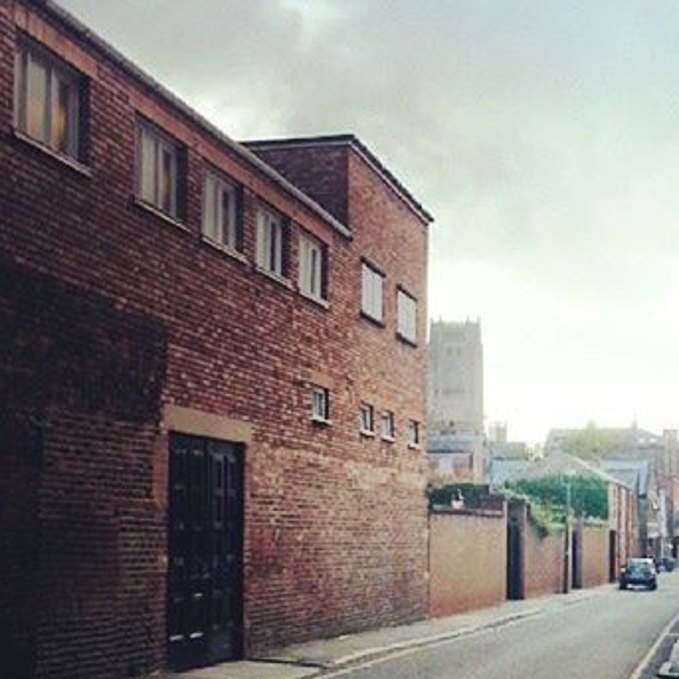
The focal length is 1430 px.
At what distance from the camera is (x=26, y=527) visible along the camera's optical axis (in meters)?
15.1

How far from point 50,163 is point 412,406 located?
17.0 meters

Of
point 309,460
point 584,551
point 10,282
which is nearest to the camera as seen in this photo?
point 10,282

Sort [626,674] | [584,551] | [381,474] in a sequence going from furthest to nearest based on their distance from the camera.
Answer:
[584,551] → [381,474] → [626,674]

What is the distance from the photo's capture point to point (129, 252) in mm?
17681

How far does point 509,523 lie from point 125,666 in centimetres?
3536

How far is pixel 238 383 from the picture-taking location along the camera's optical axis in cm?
2109

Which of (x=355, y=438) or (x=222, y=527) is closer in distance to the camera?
(x=222, y=527)

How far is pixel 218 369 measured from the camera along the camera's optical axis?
2032 cm

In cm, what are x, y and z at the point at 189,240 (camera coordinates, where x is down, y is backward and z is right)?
(-133, -1946, -201)

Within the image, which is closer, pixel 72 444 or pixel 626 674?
pixel 72 444

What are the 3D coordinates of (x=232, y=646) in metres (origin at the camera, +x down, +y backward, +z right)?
(4.46, -20.94, -1.55)

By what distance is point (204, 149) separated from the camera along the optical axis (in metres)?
20.3

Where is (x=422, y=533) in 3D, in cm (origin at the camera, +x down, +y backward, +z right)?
(438, -3226, 188)

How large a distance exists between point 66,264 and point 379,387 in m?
13.6

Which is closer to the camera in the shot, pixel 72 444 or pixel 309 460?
pixel 72 444

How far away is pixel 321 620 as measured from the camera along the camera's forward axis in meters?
24.8

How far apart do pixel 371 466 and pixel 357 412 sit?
4.63ft

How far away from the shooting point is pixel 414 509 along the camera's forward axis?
31520 mm

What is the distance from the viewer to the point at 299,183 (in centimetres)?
2781

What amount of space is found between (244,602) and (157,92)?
24.8ft

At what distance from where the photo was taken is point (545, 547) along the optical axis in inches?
2256

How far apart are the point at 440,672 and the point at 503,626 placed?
517 inches
